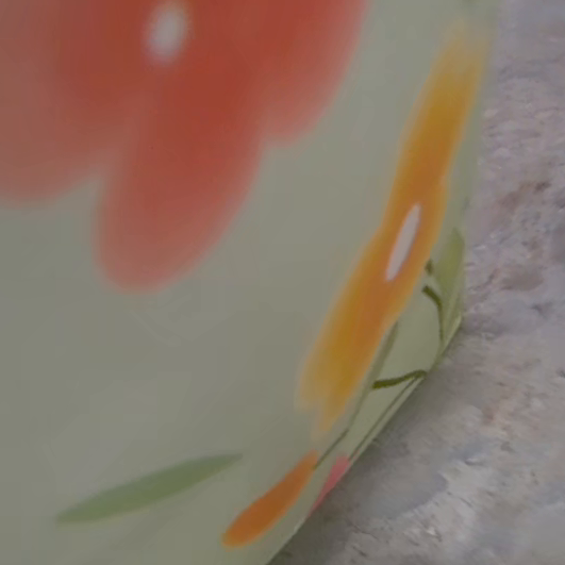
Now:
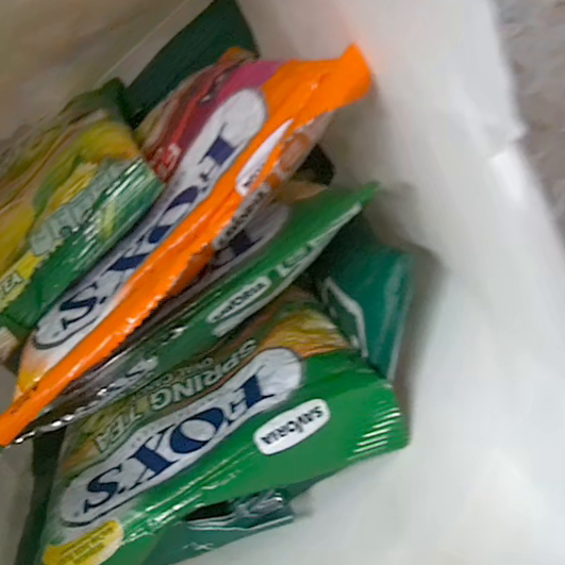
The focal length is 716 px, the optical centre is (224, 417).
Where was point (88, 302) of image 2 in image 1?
moved
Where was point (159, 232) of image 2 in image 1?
moved
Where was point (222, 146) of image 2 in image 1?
moved
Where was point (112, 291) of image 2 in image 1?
moved
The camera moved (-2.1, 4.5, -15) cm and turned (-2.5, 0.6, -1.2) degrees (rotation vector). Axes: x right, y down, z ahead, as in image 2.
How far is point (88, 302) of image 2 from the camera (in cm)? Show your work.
Match in image 1: it moved, so can't triangulate
Depth by eye: about 21.0 cm
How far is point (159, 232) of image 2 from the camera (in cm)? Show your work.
Match in image 1: it moved, so can't triangulate
Depth by eye: about 20.6 cm
